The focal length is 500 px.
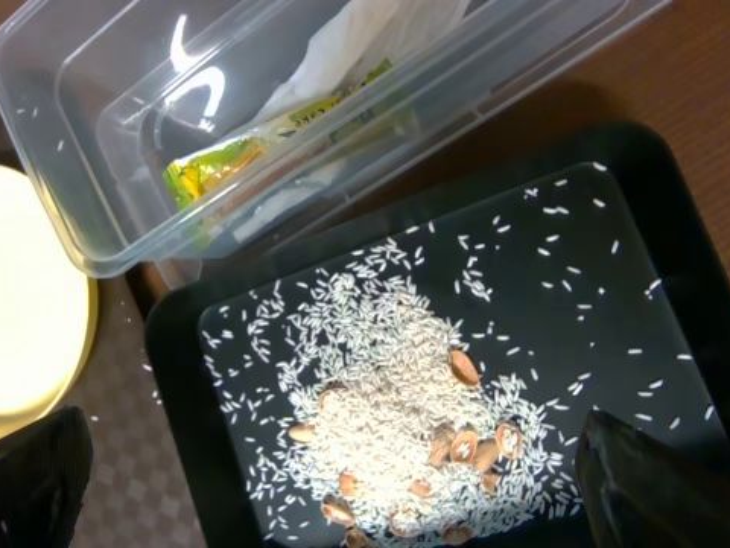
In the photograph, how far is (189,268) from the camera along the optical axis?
11.76 inches

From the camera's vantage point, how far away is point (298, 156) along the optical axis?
0.19 meters

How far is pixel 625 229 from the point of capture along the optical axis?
0.826 feet

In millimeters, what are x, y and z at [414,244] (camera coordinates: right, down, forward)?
(26, -16, 272)

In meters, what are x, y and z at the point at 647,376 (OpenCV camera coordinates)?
(0.136, 0.050, 0.249)

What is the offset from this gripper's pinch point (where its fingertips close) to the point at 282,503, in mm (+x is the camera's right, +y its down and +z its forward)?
(-41, 98, 188)

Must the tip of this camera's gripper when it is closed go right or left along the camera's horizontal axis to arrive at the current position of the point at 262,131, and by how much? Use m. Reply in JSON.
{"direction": "left", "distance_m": 0.044}

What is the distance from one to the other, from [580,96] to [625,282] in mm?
97

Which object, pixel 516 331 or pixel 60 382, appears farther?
pixel 60 382

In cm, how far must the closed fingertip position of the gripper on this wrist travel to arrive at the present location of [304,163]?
12.9

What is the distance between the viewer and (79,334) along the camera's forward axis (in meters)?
0.31

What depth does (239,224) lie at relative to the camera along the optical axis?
0.26 metres

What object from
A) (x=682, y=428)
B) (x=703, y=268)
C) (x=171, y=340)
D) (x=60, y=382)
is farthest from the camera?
(x=60, y=382)

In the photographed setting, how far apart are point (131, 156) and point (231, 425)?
182 millimetres

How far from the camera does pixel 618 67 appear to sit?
0.849ft

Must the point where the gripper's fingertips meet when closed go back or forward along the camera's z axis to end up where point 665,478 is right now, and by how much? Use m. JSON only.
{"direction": "back", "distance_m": 0.020}

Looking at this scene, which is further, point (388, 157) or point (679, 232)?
point (388, 157)

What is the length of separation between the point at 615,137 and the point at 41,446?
0.24m

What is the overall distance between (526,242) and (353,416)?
0.13m

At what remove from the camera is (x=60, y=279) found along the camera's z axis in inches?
12.26

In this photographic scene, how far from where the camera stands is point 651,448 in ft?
0.26

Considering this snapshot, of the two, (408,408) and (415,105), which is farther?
(408,408)

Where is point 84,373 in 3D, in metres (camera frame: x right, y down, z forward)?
(-0.185, 0.066, 0.311)

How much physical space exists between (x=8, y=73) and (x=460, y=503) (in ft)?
1.00

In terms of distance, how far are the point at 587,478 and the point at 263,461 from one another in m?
0.23

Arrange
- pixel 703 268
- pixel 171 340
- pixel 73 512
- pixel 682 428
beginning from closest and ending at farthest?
1. pixel 73 512
2. pixel 703 268
3. pixel 682 428
4. pixel 171 340

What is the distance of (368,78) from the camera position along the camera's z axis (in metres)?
0.25
